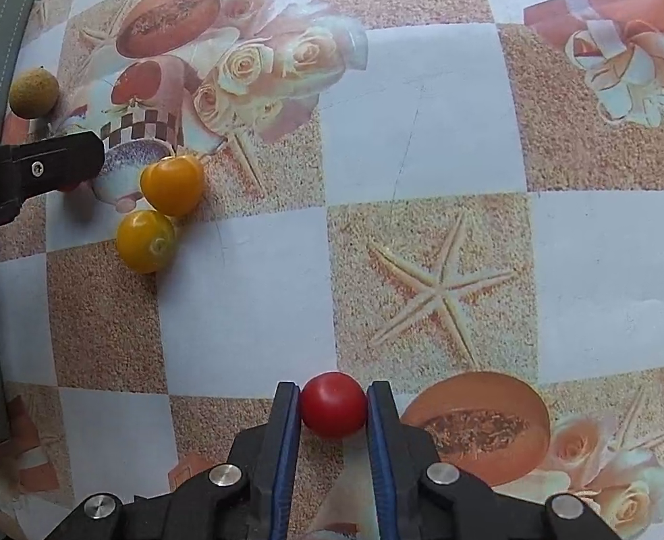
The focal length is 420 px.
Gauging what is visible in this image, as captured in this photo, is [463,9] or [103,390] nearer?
[463,9]

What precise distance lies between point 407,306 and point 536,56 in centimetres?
10.0

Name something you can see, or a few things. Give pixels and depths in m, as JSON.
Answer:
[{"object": "smooth red stemless cherry tomato", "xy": [333, 403], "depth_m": 0.109}]

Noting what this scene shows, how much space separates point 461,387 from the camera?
124mm

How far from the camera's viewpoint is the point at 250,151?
13.8 centimetres

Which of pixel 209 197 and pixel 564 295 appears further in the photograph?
pixel 209 197

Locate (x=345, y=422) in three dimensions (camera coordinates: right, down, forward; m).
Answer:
(0.004, 0.042, 0.109)

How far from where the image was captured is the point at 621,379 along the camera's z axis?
11.3 cm

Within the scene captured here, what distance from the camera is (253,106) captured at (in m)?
0.138

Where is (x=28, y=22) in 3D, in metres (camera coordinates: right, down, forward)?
(-0.182, -0.153, 0.167)

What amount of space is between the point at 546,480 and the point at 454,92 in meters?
0.135

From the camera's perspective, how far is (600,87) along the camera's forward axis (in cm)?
11.5

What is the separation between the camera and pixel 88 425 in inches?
5.96

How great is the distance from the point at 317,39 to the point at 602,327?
0.458 feet

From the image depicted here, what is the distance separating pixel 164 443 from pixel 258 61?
15.0cm

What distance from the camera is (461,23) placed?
4.87 inches

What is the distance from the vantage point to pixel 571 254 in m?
0.118
